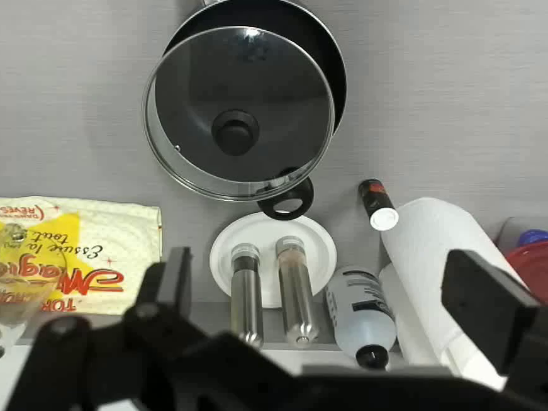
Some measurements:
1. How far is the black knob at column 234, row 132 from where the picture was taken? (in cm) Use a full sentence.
Relative to the camera, the black knob at column 234, row 132 sits at a depth of 55.5 cm.
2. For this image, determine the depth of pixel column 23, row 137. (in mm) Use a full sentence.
Along the camera's viewing axis, pixel column 23, row 137 is 705 mm out.
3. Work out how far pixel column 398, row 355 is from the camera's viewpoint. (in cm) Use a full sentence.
Looking through the camera, pixel column 398, row 355 is about 86.2 cm away.
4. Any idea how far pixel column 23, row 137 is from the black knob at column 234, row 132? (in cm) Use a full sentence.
The direct distance between pixel column 23, row 137 and the black knob at column 234, row 132 works out to 38.3 cm.
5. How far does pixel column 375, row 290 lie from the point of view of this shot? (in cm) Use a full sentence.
The distance from the camera to pixel column 375, row 290 is 83.3 cm.
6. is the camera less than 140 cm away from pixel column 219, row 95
Yes.
